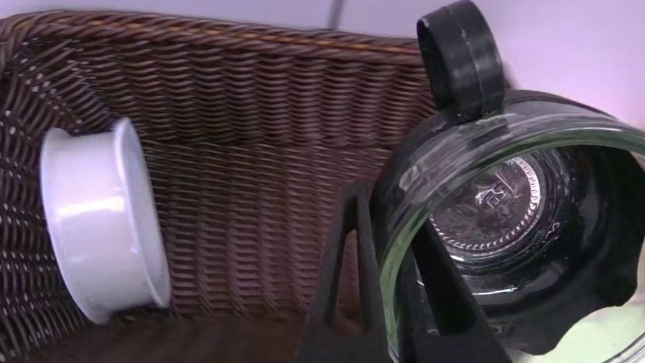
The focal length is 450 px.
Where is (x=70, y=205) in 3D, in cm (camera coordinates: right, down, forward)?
(-11.6, 1.1, 21.1)

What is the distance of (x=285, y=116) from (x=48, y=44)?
0.144m

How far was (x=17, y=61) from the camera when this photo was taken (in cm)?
25.0

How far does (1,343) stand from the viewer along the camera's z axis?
0.687 feet

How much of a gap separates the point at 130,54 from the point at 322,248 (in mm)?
173

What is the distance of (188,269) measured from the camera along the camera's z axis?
1.008 feet

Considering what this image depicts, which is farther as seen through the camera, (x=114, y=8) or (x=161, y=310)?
(x=161, y=310)

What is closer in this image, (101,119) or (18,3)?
(18,3)

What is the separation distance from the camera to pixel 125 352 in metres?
0.237

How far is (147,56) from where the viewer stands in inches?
10.64

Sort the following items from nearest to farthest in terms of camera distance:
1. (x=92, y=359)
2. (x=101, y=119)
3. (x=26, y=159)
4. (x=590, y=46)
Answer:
1. (x=92, y=359)
2. (x=26, y=159)
3. (x=590, y=46)
4. (x=101, y=119)

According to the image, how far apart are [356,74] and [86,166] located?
0.161m

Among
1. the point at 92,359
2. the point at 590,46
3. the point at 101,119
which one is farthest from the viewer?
the point at 101,119

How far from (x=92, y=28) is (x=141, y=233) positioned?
11.8 cm

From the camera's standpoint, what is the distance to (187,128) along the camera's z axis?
331 millimetres

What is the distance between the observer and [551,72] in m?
0.311

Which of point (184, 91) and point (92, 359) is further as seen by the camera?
point (184, 91)

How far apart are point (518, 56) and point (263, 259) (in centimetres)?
21.9

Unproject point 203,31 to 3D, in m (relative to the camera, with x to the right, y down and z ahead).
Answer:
(-0.066, -0.083, 0.260)

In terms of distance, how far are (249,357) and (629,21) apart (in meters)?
0.292

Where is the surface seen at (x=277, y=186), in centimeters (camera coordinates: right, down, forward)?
(-3.3, 0.4, 33.7)

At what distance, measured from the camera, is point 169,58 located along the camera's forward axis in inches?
10.73

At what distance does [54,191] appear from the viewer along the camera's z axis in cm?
21.1
